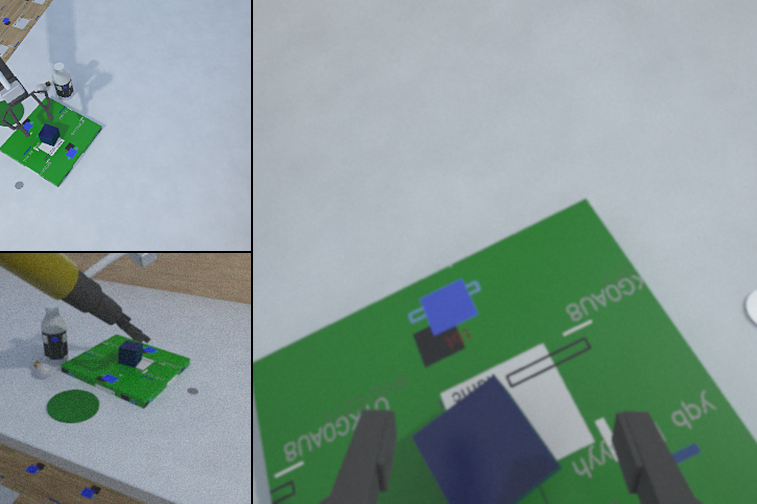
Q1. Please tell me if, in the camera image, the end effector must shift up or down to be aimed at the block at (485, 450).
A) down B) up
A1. A) down

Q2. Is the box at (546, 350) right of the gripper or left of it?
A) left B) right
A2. B) right

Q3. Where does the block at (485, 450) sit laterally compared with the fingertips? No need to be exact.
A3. left by 5 millimeters

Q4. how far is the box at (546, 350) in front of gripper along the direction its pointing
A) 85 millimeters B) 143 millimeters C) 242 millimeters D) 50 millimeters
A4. A) 85 millimeters

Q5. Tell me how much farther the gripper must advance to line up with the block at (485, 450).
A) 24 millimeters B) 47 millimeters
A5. A) 24 millimeters

